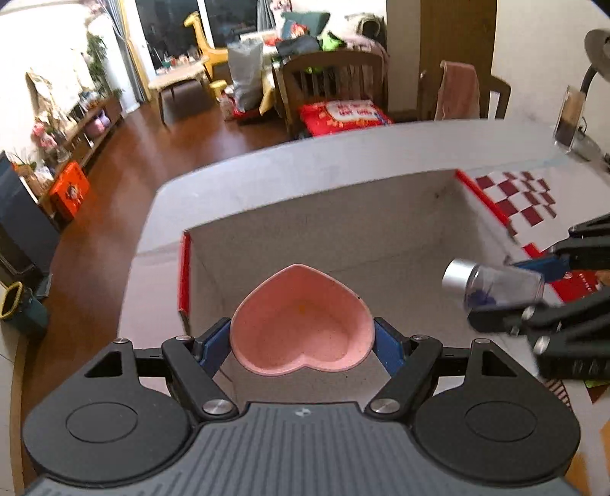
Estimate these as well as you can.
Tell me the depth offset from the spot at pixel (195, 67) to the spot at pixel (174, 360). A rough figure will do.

-255 cm

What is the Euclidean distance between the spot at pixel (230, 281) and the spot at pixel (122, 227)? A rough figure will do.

172 cm

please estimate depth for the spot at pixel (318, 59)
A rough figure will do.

103 cm

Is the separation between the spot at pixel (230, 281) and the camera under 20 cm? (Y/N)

N

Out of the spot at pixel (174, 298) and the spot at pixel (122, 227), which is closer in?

the spot at pixel (174, 298)

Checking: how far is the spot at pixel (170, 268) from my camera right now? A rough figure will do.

36 cm

